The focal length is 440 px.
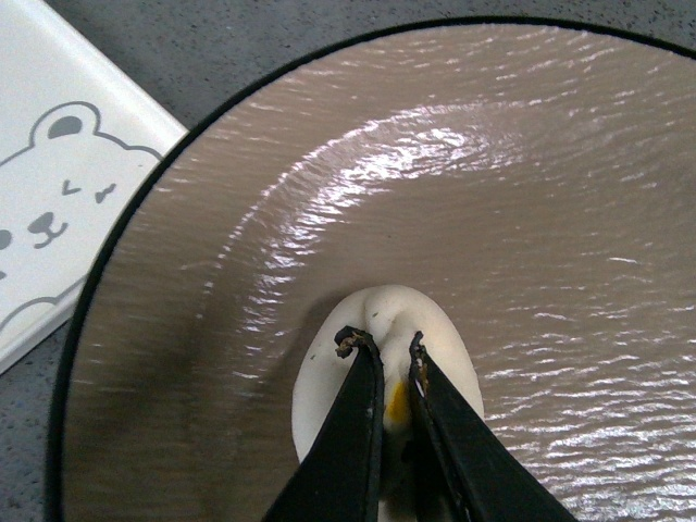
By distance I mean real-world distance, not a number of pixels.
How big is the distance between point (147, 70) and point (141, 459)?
0.179 metres

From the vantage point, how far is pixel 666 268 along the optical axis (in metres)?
0.126

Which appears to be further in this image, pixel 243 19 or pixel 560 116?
pixel 243 19

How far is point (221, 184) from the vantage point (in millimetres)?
126

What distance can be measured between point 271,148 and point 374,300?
58 mm

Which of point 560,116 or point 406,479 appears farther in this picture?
point 560,116

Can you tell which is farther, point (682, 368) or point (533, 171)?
point (533, 171)

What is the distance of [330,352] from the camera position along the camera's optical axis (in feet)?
0.351

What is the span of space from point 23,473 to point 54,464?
6.8 centimetres

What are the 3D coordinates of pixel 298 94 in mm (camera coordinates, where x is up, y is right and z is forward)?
(52, -15, 129)

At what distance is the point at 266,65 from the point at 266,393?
0.150m

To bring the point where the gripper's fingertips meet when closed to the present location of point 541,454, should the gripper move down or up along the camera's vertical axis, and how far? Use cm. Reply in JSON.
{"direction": "down", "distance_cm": 2.6}

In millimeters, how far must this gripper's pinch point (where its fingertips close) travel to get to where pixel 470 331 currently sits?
34

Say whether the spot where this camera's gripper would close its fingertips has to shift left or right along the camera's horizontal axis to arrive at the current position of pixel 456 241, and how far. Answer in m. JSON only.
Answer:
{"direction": "right", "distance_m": 0.025}

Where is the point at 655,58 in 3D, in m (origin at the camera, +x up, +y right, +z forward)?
(0.060, 0.088, 0.123)

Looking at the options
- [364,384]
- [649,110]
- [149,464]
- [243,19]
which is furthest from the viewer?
[243,19]

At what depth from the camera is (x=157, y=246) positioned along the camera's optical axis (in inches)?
4.58

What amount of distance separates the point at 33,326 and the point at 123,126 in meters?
0.090

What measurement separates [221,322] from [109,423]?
0.037 meters

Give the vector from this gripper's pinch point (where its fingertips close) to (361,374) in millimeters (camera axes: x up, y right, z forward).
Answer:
(1, -6, -19)

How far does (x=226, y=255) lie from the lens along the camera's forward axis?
128 millimetres

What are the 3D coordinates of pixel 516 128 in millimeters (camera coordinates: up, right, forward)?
(45, 54, 139)

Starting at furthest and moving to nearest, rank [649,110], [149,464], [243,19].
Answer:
[243,19] > [649,110] > [149,464]

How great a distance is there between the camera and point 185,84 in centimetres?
19.9

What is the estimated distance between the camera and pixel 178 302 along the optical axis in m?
0.119

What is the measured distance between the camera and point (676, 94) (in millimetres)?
124

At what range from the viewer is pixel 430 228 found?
0.137 meters
